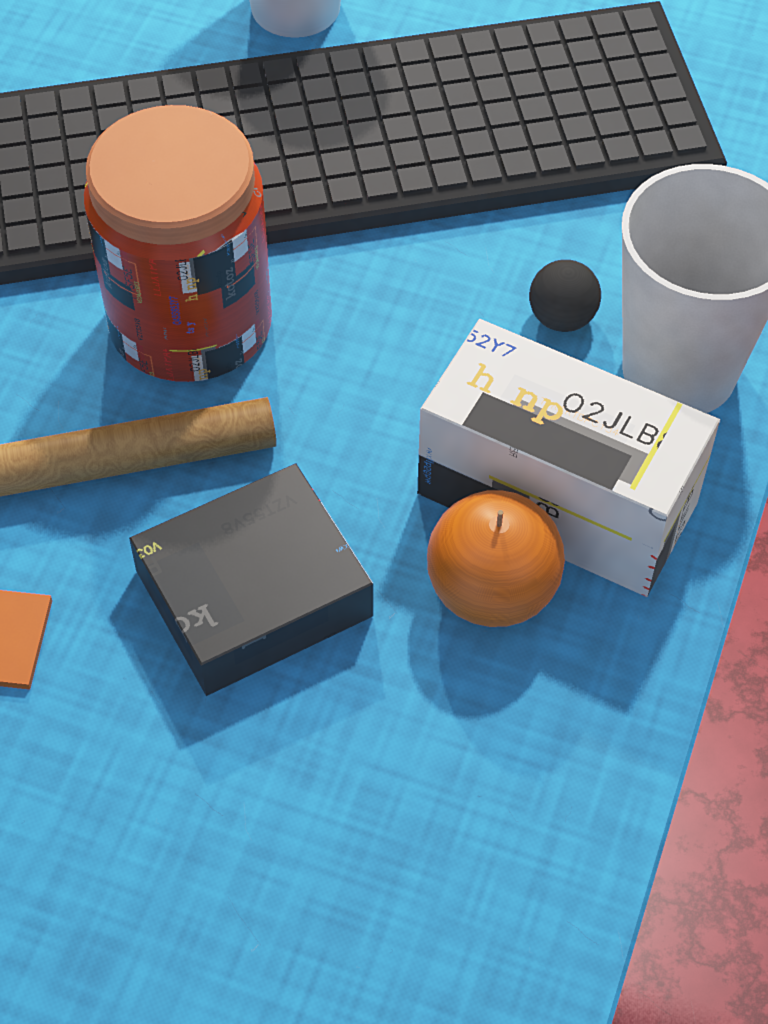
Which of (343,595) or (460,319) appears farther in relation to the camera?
(460,319)

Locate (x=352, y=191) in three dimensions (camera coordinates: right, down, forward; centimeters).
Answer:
(-1.7, -17.0, 97.1)

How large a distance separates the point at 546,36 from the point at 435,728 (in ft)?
1.42

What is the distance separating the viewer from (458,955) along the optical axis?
76.2 cm

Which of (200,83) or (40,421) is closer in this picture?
(40,421)

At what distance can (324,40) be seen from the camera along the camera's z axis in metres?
1.06

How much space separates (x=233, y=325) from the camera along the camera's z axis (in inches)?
35.14

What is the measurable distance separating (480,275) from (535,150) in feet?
0.27

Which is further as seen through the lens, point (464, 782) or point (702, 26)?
point (702, 26)

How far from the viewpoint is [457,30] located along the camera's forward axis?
1.04 m

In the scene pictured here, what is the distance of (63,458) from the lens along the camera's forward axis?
0.87 meters

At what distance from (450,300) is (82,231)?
19.6cm

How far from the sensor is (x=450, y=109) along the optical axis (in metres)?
1.01

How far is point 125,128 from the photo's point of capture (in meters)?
0.86

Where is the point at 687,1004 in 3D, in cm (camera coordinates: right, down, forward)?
(26.7, 43.4, 161.0)

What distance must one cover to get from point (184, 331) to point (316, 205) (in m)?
0.13

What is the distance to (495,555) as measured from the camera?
803mm

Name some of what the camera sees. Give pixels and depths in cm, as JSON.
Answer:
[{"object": "keyboard", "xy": [381, 128], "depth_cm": 100.0}, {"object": "ball", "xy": [565, 295], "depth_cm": 91.3}]
